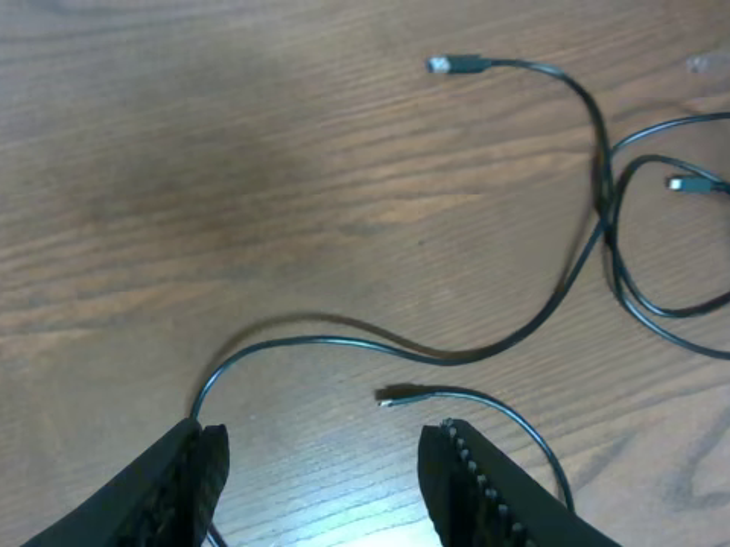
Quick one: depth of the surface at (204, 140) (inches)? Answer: Roughly 12.9 inches from the viewpoint.
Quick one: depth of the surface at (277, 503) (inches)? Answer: Roughly 11.2 inches from the viewpoint.
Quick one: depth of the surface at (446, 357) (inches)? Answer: Roughly 12.6 inches from the viewpoint.
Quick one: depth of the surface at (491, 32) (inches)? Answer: Roughly 15.1 inches from the viewpoint.
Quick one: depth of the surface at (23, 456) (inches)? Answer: Roughly 10.5 inches from the viewpoint.
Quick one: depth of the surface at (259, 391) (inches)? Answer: Roughly 11.7 inches from the viewpoint.
